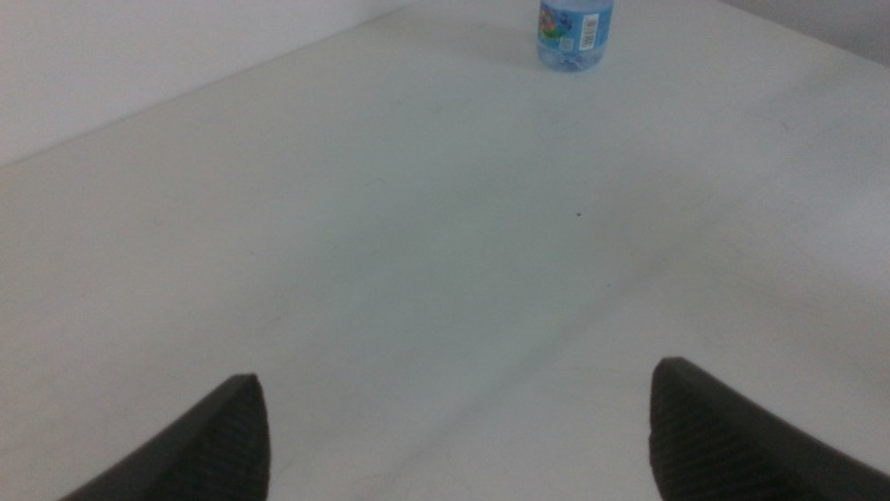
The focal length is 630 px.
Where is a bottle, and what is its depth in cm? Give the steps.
Position in the image: (576, 36)
Endpoints: (538, 36), (607, 36)
Span in the image = 607 - 538 = 69 px
Real span ≈ 6.1 cm
Depth = focal length · real span / span in the image = 630 · 6.1 / 69 = 55.7 cm
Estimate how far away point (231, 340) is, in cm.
40.6
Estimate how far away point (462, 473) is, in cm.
33.8
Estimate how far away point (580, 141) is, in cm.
53.4
